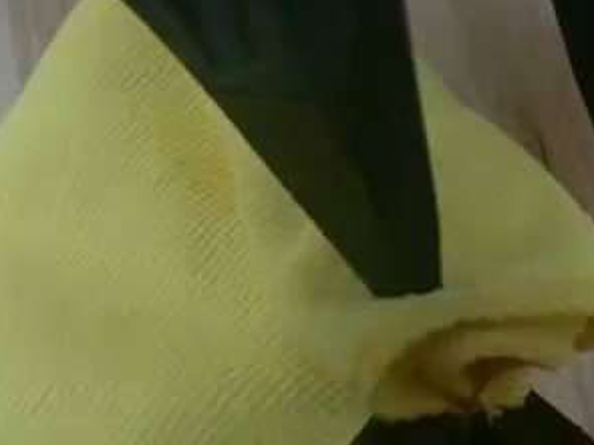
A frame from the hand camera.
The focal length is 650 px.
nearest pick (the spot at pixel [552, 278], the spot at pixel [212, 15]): spot at pixel [212, 15]
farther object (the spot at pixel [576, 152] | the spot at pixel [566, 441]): spot at pixel [576, 152]
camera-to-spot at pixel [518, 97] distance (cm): 16.6
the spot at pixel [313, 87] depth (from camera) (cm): 6.7
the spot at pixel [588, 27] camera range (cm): 11.1
